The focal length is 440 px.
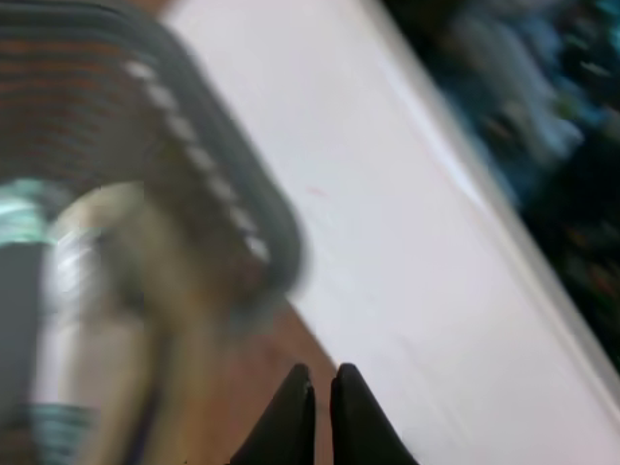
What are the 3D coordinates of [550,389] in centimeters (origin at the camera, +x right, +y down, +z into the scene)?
(32.7, 21.3, 58.2)

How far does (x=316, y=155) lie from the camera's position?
62.1 cm

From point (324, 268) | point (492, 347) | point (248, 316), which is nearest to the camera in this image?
point (248, 316)

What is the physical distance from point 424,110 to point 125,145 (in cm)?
34.7

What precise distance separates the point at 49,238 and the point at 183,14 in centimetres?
37.0

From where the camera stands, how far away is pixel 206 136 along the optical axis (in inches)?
16.17

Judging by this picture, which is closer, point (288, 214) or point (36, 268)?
point (288, 214)

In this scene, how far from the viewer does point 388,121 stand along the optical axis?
0.56 meters

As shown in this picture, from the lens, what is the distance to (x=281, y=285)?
0.38m

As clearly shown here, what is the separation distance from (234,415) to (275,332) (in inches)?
5.91

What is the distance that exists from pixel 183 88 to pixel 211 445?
43.1 centimetres

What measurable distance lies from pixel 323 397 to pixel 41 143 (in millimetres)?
539

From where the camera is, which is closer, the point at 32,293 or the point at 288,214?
the point at 288,214

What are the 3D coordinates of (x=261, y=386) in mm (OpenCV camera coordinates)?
(-71, 227, 643)

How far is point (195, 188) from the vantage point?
0.42 metres

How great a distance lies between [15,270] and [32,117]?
15.9 centimetres

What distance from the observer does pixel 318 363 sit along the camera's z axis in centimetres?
73.8

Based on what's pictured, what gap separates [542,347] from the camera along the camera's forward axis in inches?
22.31

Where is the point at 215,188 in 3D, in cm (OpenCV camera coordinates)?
(-8.8, -4.1, 41.1)

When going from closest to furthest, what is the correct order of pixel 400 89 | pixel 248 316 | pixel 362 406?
pixel 362 406, pixel 248 316, pixel 400 89

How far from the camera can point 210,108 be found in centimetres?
41.6

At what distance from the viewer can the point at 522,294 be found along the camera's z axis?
0.56 metres
